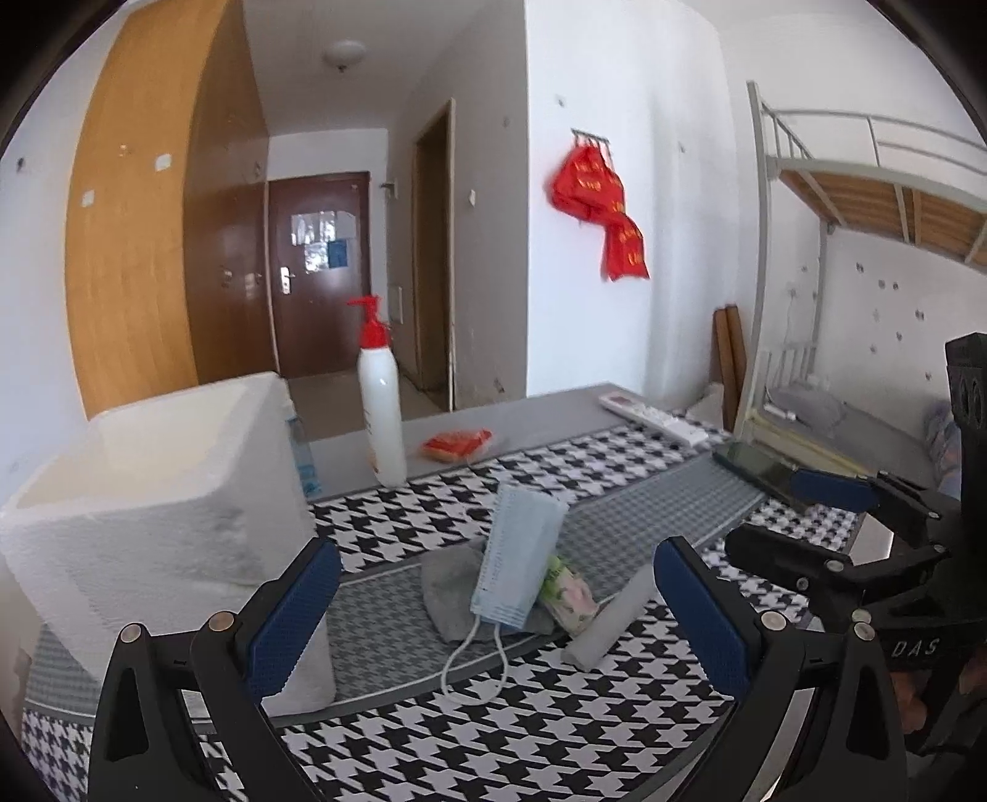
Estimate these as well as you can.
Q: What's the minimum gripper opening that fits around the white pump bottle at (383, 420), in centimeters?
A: Around 3.8 cm, I'd say.
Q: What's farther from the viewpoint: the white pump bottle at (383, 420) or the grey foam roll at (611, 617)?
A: The more distant is the white pump bottle.
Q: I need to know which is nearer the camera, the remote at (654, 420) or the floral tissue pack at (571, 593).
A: the floral tissue pack
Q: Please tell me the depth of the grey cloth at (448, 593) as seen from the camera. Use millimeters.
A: It's 250 mm away.
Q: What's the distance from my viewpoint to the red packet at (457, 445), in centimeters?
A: It's roughly 43.8 cm from the lens.
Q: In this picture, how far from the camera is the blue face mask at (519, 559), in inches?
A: The blue face mask at (519, 559) sits about 8.9 in away.
